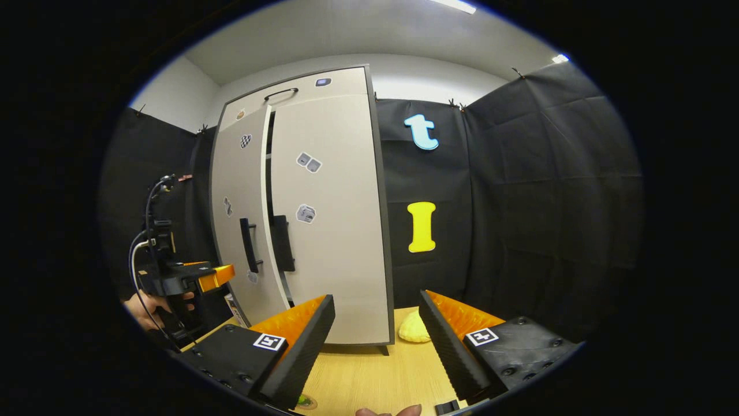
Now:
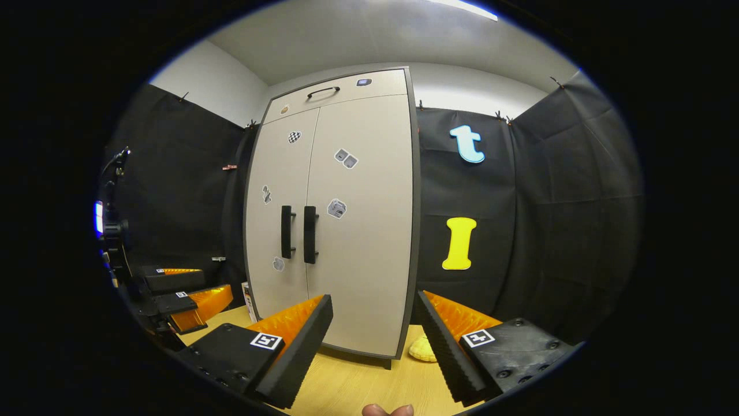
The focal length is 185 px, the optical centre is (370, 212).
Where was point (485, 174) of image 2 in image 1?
[439, 160]
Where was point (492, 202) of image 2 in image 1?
[449, 185]
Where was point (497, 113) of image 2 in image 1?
[451, 101]
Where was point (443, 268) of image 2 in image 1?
[410, 252]
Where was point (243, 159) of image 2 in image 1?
[199, 168]
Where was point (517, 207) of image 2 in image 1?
[474, 189]
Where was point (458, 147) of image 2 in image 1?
[412, 135]
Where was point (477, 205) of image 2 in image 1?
[434, 189]
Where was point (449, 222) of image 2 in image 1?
[409, 207]
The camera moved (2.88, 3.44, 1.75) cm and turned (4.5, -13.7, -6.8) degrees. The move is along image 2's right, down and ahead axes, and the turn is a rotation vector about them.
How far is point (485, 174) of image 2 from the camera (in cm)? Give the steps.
Same point in image 1: (439, 160)
Lens distortion: too large to triangulate
Depth ≈ 91.1 cm
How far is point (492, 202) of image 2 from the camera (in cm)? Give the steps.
Same point in image 1: (449, 185)
Lens distortion: too large to triangulate
Depth ≈ 89.4 cm
